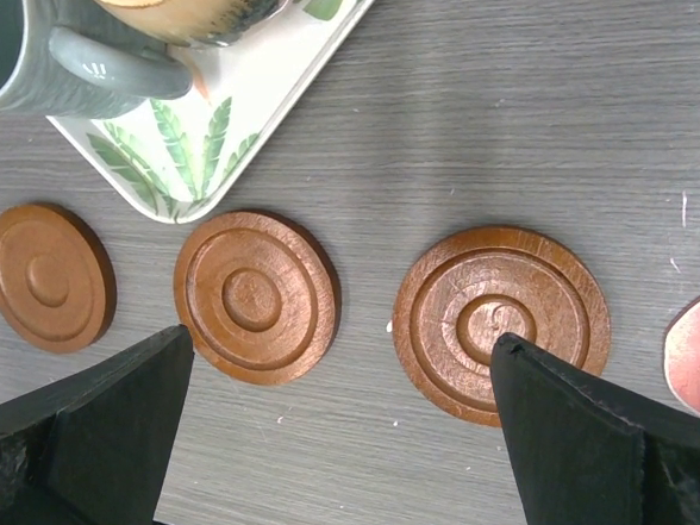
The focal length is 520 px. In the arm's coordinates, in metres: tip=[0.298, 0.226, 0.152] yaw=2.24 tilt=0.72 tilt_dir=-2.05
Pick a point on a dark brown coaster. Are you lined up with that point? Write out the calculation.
Dark brown coaster: at (497, 282)
Going straight down, the gripper lands at: (426, 261)
Offset right in the picture ≈ 0.036 m
Offset up in the picture ≈ -0.009 m
Picture right, in the arm's axes = (cos(yaw), sin(yaw)) = (cos(2.24), sin(2.24)) = (-0.620, 0.784)
Picture up, in the arm's axes = (-sin(yaw), cos(yaw)) = (-0.784, -0.620)
Move = offset right × picture right + offset up × picture up = 0.036 × (-0.620, 0.784) + (-0.009) × (-0.784, -0.620) = (-0.015, 0.034) m
Goal = tip + move = (0.298, 0.226) + (-0.015, 0.034) = (0.283, 0.260) m
Distance to move = √((-0.015)² + 0.034²) = 0.037 m
Lined up (within 0.02 m)? 0.037 ≥ 0.02, so no
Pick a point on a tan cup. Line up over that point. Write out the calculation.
Tan cup: at (188, 17)
Going straight down, the gripper lands at: (426, 261)
Offset right in the picture ≈ -0.083 m
Offset up in the picture ≈ 0.106 m
Picture right, in the arm's axes = (cos(yaw), sin(yaw)) = (cos(2.24), sin(2.24)) = (-0.620, 0.784)
Picture up, in the arm's axes = (-sin(yaw), cos(yaw)) = (-0.784, -0.620)
Move = offset right × picture right + offset up × picture up = -0.083 × (-0.620, 0.784) + 0.106 × (-0.784, -0.620) = (-0.032, -0.131) m
Goal = tip + move = (0.298, 0.226) + (-0.032, -0.131) = (0.266, 0.095) m
Distance to move = √((-0.032)² + (-0.131)²) = 0.135 m
Lined up already (within 0.02 m)? 0.135 ≥ 0.02, so no
